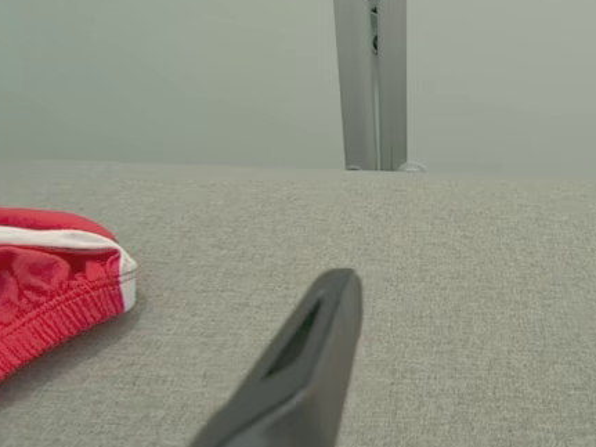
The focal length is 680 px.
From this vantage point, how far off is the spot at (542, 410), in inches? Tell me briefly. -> Looking through the camera, the spot at (542, 410) is about 10.3 in away.
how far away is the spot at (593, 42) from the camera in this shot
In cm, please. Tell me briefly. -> The distance between the lens and the spot at (593, 42) is 67.2 cm.
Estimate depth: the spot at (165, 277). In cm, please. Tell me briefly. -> The spot at (165, 277) appears at a camera distance of 37.1 cm.
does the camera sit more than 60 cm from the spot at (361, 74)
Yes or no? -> yes
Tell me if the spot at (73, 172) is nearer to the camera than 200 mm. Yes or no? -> no
